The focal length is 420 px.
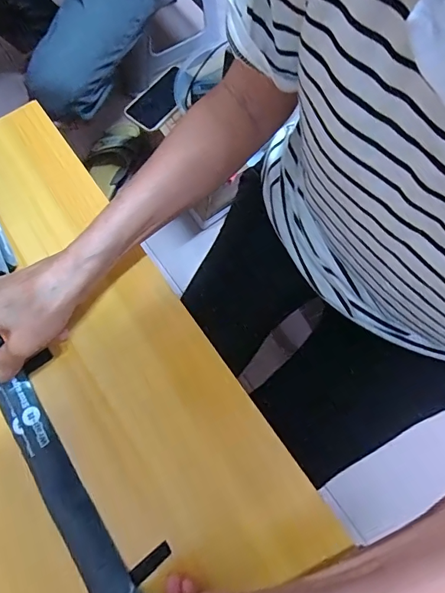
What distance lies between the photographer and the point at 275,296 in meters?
0.521

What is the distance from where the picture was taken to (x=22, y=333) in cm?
29.0

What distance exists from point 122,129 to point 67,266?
2.467 ft

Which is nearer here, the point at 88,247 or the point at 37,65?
the point at 88,247

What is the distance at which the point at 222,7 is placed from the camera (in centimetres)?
91.4

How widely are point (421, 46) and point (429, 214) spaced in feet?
0.368

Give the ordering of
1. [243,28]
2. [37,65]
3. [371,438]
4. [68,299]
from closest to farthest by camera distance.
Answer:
1. [243,28]
2. [68,299]
3. [371,438]
4. [37,65]

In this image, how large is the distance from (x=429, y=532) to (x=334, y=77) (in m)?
0.266

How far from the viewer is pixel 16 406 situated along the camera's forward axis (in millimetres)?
340

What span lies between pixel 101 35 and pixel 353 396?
2.071ft

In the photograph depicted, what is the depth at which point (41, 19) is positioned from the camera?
917 mm

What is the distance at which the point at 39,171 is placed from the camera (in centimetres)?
39.2

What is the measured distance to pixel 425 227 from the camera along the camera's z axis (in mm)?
259

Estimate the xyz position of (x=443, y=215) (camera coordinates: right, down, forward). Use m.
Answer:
(0.119, -0.048, 0.243)

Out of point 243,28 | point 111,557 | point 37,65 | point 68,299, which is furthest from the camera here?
point 37,65

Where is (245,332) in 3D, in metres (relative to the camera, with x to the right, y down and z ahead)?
(0.022, 0.034, 0.508)

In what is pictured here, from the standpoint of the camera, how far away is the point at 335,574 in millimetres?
288

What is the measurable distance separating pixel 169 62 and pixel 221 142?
780 millimetres

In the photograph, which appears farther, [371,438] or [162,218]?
[371,438]

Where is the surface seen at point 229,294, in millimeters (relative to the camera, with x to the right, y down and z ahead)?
(5, -8, 505)

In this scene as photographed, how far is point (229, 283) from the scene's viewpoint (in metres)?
0.505

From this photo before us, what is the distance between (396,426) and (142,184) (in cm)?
35.0
